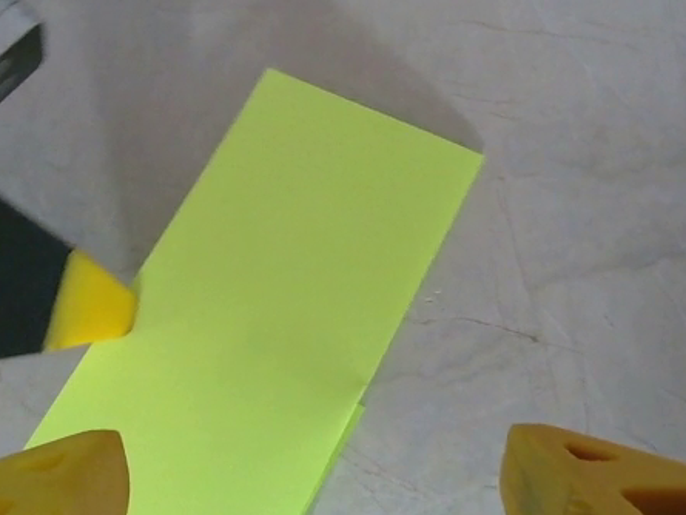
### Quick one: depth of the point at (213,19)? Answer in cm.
28.8 centimetres

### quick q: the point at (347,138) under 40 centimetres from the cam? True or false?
true

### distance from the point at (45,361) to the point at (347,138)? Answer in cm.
16.8 centimetres

